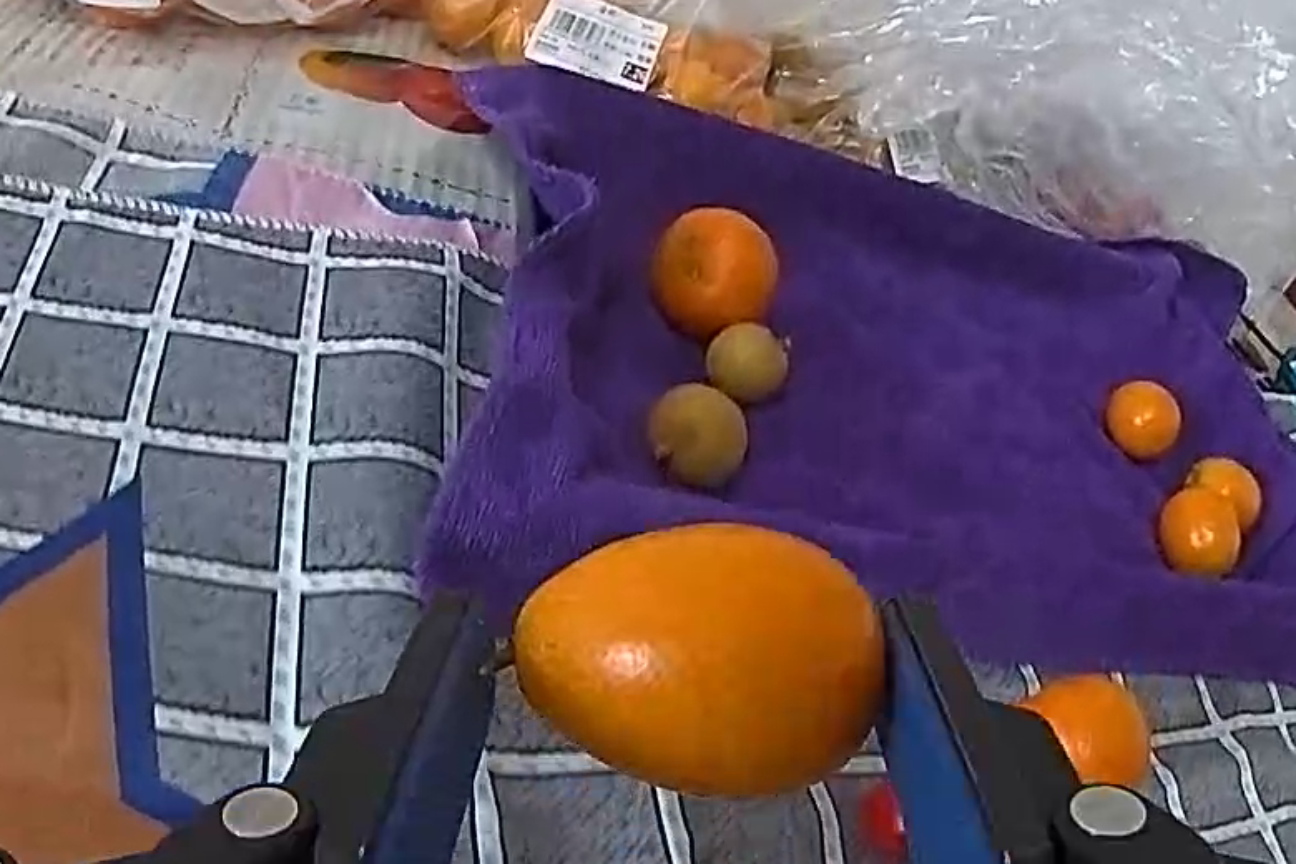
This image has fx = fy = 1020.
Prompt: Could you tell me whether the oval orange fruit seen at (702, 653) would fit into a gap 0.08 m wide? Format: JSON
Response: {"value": true}

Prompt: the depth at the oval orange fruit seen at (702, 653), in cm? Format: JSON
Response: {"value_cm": 10}

